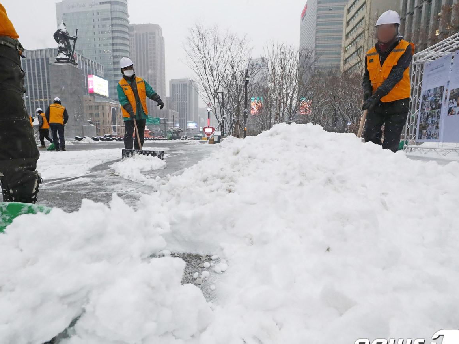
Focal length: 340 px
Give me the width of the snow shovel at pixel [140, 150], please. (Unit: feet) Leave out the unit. 2
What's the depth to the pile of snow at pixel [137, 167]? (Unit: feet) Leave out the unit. 12
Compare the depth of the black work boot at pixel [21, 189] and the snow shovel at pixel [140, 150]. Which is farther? snow shovel
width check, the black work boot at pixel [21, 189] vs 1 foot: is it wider No.
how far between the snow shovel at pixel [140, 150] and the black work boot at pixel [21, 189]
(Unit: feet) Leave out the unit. 8
